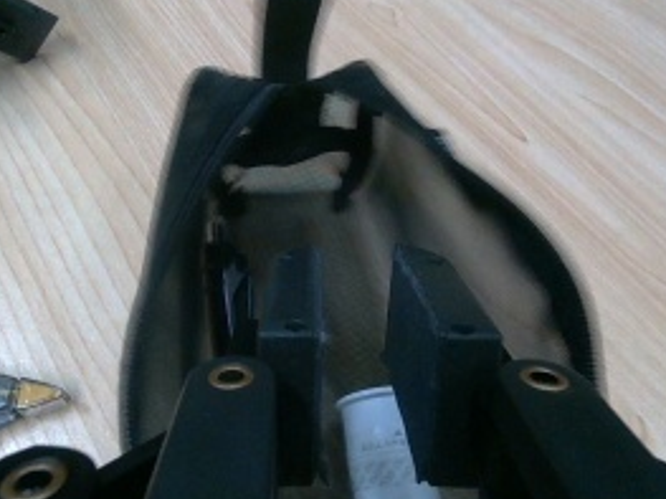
Operator: Identify whichever of pixel 598,310 and the open black pencil case at 170,219 lies farther from the camera. Reply in plain English.
Robot: For pixel 598,310 versus the open black pencil case at 170,219, the deeper object is pixel 598,310.
Operator: Which of these two is further from the camera: pixel 79,135, the white tube at 391,485? Reply in plain English.
Robot: Comparing the white tube at 391,485 and pixel 79,135, the more distant object is pixel 79,135.
Operator: Give the depth of pixel 459,469 relative to the camera. Give it in millimetres. Reply in plain English.
Robot: Relative to the camera, pixel 459,469 sits at a depth of 80mm.
Operator: How far off is pixel 593,310 from whoever took this picture? Give it in millimetres. Reply in plain English.
Robot: From the lens, pixel 593,310 is about 206mm away.
